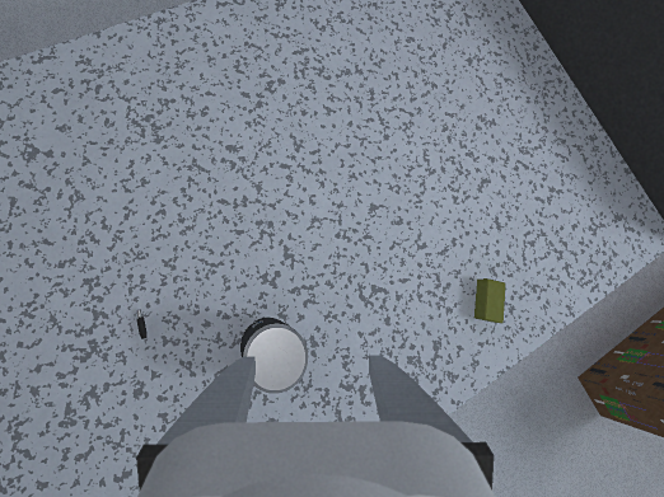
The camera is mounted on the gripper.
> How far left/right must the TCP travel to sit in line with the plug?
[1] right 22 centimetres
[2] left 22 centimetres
2
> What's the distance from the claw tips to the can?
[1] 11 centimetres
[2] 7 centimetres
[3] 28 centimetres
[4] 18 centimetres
3
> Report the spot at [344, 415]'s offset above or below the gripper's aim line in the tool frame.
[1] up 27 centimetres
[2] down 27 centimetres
2
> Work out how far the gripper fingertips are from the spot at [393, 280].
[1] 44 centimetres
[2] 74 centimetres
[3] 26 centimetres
1
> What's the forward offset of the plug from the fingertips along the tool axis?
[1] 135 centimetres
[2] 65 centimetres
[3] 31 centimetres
3
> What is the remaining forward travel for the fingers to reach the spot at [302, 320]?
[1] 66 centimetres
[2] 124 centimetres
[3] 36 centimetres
3
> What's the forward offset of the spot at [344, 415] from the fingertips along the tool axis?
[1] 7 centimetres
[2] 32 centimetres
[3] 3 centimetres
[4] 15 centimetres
2
